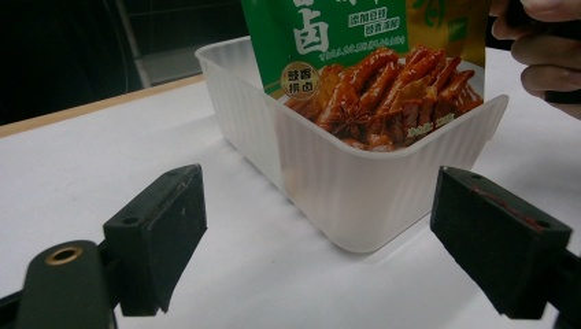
Q1. Distance of pixel (81, 128) from the lens? Tell me briefly.
A1. Pixel (81, 128) has a depth from the camera of 14.3 in.

Q2. Distance of pixel (102, 162) from the lens? Tell me briefly.
A2. Pixel (102, 162) has a depth from the camera of 12.0 in.

Q3. Distance of pixel (128, 15) from the lens? Tell me briefly.
A3. Pixel (128, 15) has a depth from the camera of 56.0 in.

Q4. Distance of pixel (125, 30) from the lens? Tell me briefly.
A4. Pixel (125, 30) has a depth from the camera of 56.6 in.

Q5. Distance of pixel (530, 167) from the lens? Tell me briefly.
A5. Pixel (530, 167) has a depth from the camera of 10.7 in.

Q6. Distance of pixel (161, 82) from the lens? Tell me briefly.
A6. Pixel (161, 82) has a depth from the camera of 65.6 in.

